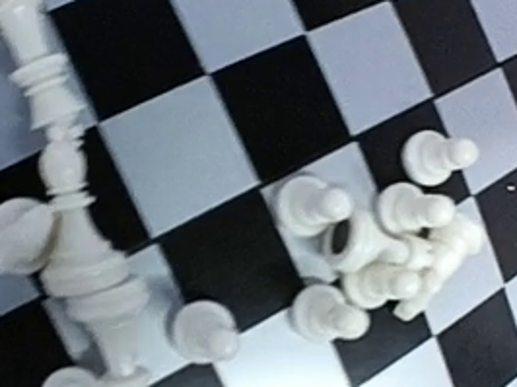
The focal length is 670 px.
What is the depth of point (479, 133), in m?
0.195
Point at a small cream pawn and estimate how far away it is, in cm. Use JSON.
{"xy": [321, 316], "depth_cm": 16.6}
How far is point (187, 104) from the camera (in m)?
0.169
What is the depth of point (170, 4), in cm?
16.7
